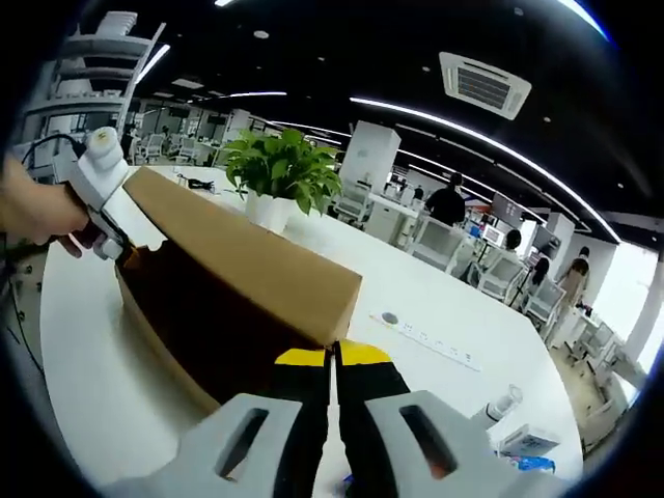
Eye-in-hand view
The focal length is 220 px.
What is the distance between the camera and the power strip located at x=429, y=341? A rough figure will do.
Approx. 0.41 metres
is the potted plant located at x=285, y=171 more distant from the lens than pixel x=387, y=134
No
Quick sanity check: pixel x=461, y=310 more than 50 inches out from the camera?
No
